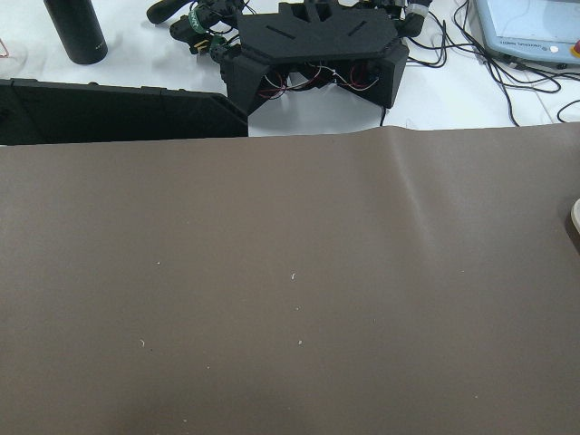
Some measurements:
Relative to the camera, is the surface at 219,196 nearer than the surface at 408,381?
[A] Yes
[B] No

B

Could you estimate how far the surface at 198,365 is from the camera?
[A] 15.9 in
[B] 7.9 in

A

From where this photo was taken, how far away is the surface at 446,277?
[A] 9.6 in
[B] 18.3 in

B

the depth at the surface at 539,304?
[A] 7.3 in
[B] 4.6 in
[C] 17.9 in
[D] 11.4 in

C

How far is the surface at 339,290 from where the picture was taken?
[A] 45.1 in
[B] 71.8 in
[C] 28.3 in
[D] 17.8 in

D

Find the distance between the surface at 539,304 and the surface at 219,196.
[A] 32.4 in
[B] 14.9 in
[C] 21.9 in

B

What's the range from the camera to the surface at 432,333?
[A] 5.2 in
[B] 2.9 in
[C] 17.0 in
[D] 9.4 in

C

